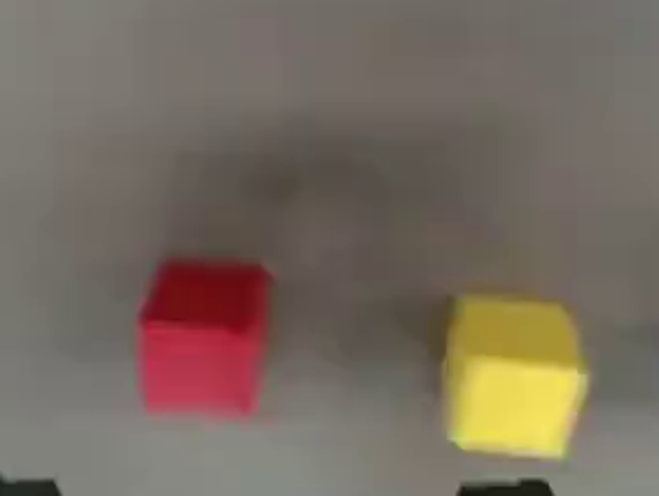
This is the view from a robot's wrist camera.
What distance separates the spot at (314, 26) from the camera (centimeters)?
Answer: 35.1
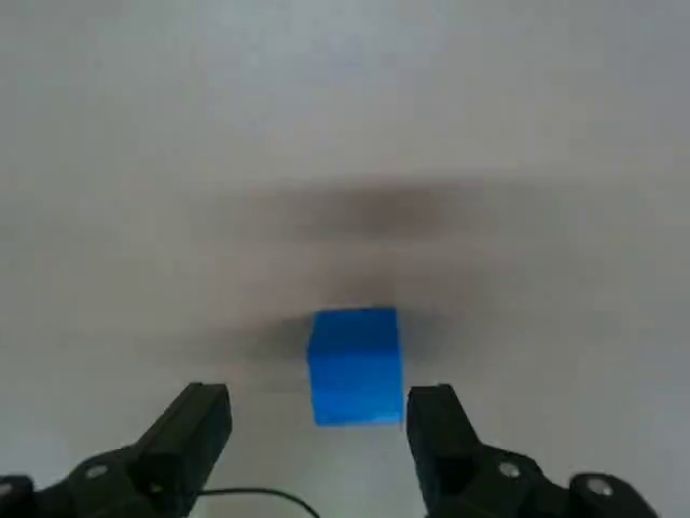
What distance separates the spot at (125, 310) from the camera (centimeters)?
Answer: 26.3
